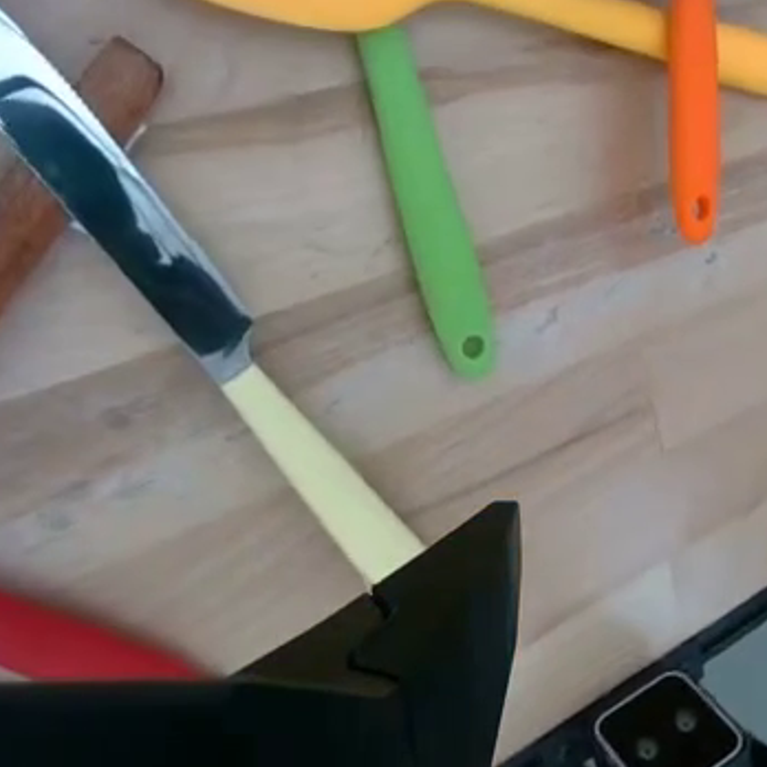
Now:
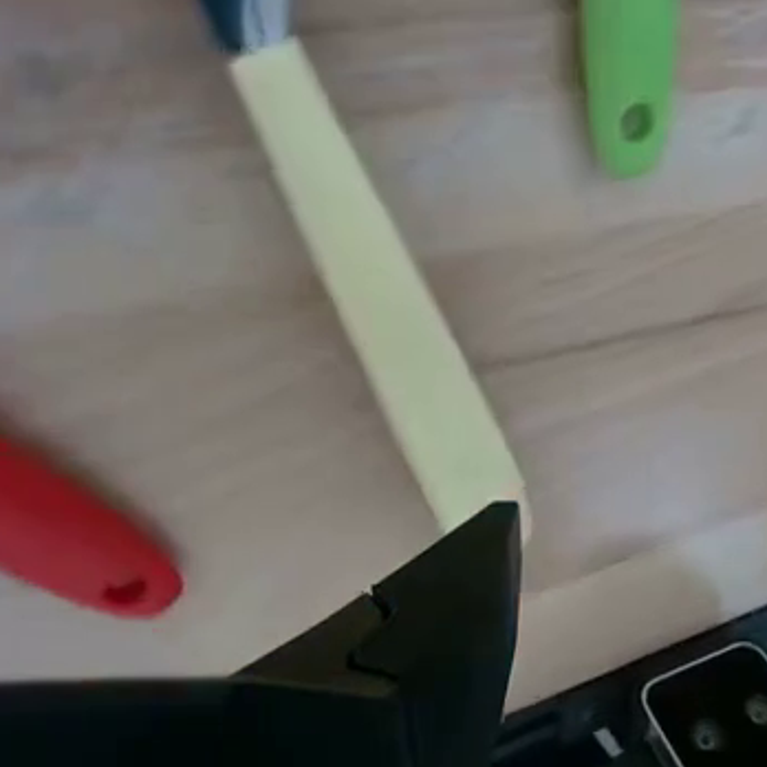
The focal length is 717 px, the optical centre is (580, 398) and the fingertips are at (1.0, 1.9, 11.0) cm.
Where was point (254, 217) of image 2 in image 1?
[245, 461]
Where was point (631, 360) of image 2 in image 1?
[517, 485]
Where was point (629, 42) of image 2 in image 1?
[454, 305]
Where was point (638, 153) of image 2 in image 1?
[479, 363]
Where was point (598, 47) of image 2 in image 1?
[436, 309]
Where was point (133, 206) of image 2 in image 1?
[174, 474]
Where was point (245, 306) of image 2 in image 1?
[248, 514]
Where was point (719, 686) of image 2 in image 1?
[653, 709]
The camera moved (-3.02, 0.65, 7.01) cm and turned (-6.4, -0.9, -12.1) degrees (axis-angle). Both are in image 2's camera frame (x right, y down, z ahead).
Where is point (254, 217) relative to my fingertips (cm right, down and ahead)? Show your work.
In image 1: (245, 461)
Lens distortion: small
Without the rotation = (245, 461) rotated by (6.4, 0.9, 12.1) degrees = (261, 311)
Parallax in y = 311 - 217 = 94 px
Pixels from centre = 311 - 398 = -87 px
Depth = (focal length * move down - pixels from centre * move ahead) / parallax = (717 * 0.65 - (-87) * 7.01) / 94 = (466.05 - (-609.87)) / 94 = 1075.92 / 94 = 11.4 cm
Right of the camera = (x - centre x) * depth / focal length = (254 - 580) * 11.4 / 717 = -5.2 cm
Down from the camera = (y - centre y) * depth / focal length = (217 - 398) * 11.4 / 717 = -2.9 cm
Offset = (right, down, depth) - fingertips = (-5.2, -2.9, 11.4) - (1.0, 1.9, 11.0) = (-6.2, -4.8, 0.4) cm
If I closed now, would that point be between the fingertips? no
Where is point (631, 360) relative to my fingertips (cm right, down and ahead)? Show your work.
In image 1: (517, 485)
Lens distortion: small
Without the rotation = (517, 485) rotated by (6.4, 0.9, 12.1) degrees = (520, 391)
Parallax in x = 520 - 631 = -111 px
Pixels from centre = 520 - 580 = -60 px
Depth = (focal length * move right - pixels from centre * move ahead) / parallax = (717 * (-3.02) - (-60) * 7.01) / (-111) = (-2165.34 - (-420.6)) / (-111) = -1744.74 / (-111) = 15.7 cm
Right of the camera = (x - centre x) * depth / focal length = (631 - 580) * 15.7 / 717 = 1.1 cm
Down from the camera = (y - centre y) * depth / focal length = (360 - 398) * 15.7 / 717 = -0.8 cm
Offset = (right, down, depth) - fingertips = (1.1, -0.8, 15.7) - (1.0, 1.9, 11.0) = (0.1, -2.7, 4.7) cm
If I closed now, would that point be between the fingertips? no
